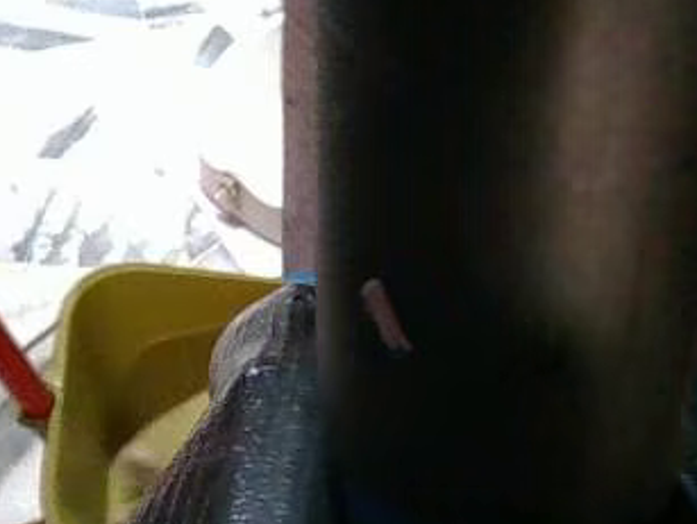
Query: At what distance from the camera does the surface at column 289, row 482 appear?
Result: Approximately 6.1 centimetres.
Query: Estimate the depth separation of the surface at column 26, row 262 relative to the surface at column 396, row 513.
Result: It's 121.2 centimetres farther away.
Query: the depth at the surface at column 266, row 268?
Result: Close to 127.4 centimetres.
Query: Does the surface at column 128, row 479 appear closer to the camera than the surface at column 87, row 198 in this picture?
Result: Yes.
